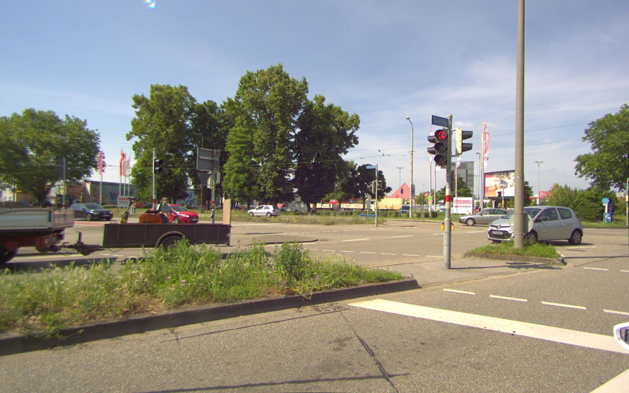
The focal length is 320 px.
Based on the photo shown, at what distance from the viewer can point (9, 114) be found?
229 ft

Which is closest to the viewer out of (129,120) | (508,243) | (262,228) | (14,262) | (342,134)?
(14,262)

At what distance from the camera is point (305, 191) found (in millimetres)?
51598

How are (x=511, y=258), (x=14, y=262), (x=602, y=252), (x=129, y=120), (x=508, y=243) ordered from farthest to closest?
1. (x=129, y=120)
2. (x=602, y=252)
3. (x=508, y=243)
4. (x=511, y=258)
5. (x=14, y=262)

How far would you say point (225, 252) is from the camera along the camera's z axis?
983cm

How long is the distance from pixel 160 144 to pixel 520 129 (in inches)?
2452

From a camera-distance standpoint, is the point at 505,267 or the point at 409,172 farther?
the point at 409,172

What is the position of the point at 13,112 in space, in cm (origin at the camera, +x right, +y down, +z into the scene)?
(-6544, -1788, 6965)

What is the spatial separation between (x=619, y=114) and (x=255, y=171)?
4434 centimetres

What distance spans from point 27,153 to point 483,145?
8209 centimetres

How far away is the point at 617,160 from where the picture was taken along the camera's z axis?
119 ft

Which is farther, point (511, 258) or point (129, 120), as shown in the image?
point (129, 120)

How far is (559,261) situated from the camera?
26.9ft

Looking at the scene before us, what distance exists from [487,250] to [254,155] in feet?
138

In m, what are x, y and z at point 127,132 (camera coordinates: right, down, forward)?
(-34.99, -11.75, 59.58)

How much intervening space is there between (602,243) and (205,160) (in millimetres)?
17676

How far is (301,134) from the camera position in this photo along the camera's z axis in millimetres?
52927

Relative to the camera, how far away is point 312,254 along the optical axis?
951 centimetres

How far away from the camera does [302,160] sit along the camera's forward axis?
4841 centimetres

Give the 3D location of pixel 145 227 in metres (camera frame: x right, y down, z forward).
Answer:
(-4.34, 0.70, 8.18)

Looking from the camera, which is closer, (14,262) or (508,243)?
(14,262)

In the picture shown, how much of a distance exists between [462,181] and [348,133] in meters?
29.2

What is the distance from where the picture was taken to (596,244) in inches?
464
